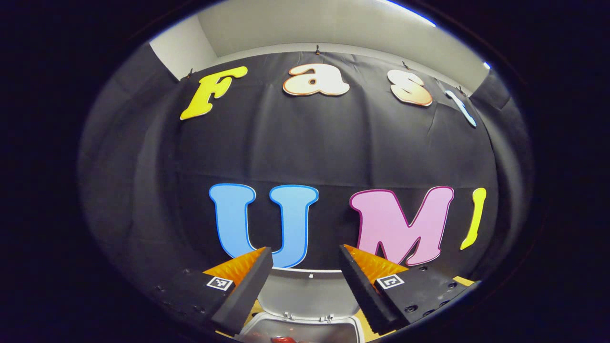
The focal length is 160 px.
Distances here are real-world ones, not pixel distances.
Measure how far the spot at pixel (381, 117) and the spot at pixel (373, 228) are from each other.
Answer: I get 36.1 centimetres.
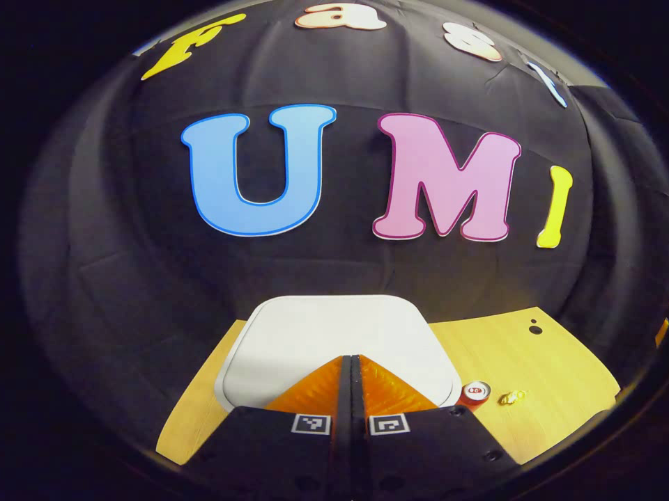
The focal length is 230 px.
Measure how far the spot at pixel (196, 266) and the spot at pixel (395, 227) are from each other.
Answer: I get 51.9 centimetres.
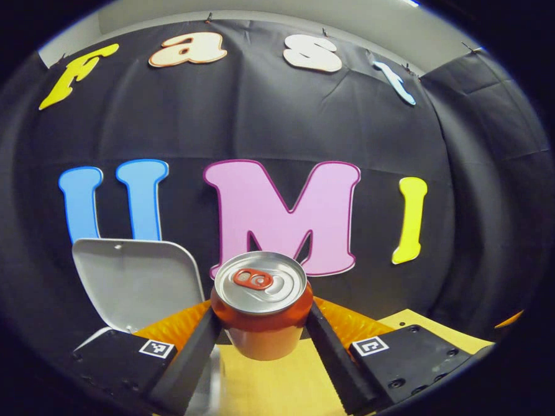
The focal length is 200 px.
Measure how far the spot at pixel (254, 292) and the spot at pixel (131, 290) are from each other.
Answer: I get 20.0 centimetres.
